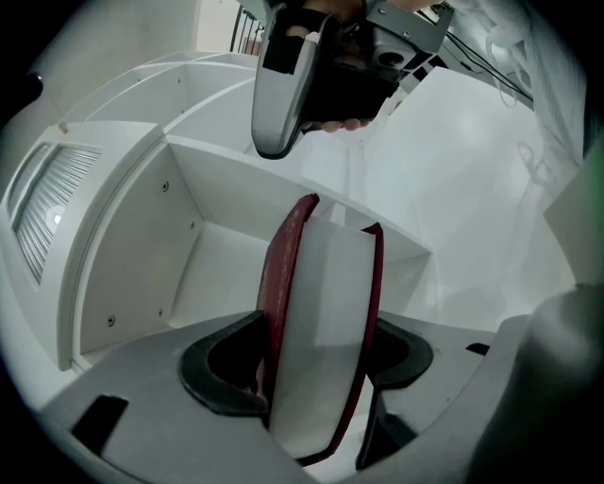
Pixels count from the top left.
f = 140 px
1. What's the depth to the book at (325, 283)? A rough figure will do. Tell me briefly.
Maybe 87 millimetres.
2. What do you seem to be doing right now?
I seem to be holding a book in my gripper near a white shelf unit, perhaps to put it away or take it out.
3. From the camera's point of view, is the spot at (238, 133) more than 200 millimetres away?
yep
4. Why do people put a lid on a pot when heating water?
A lid traps heat and steam, so the water boils sooner.
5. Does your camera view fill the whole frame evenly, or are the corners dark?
The corners are dark, and the view is curved like that of a fisheye lens.
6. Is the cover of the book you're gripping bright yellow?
No, the book's cover is dark red.
